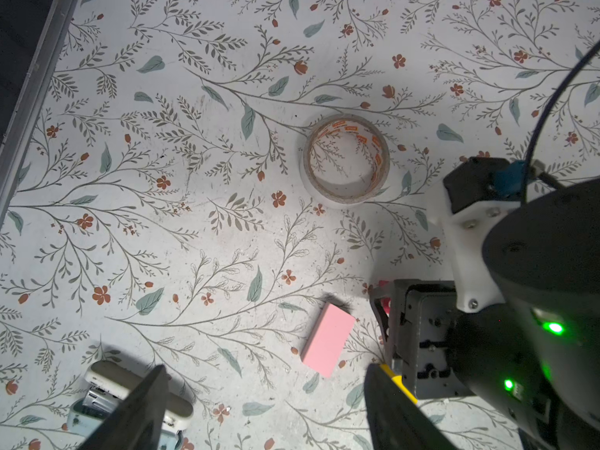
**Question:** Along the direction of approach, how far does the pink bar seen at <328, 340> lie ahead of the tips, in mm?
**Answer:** 122 millimetres

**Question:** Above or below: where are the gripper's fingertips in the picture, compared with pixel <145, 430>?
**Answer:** above

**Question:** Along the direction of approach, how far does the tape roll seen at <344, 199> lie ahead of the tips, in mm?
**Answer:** 187 millimetres

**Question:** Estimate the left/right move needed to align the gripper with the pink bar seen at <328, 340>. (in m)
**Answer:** right: 0.064 metres

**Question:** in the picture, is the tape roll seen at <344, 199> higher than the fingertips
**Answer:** yes

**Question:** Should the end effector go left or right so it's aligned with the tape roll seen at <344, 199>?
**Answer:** right

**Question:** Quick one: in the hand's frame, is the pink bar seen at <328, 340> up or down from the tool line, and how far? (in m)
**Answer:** down: 0.116 metres

